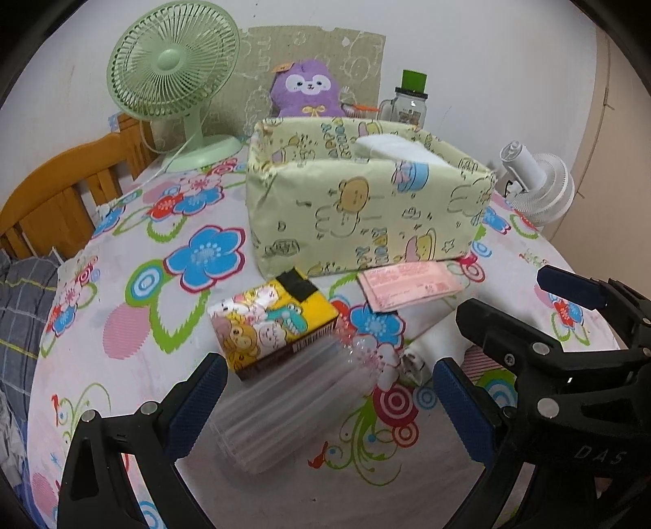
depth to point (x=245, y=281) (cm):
19.9
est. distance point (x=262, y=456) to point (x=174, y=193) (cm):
35.8
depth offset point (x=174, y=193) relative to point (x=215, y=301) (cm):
12.2
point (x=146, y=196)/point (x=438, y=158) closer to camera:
point (x=438, y=158)
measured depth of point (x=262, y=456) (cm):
11.3
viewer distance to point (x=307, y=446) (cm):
12.1
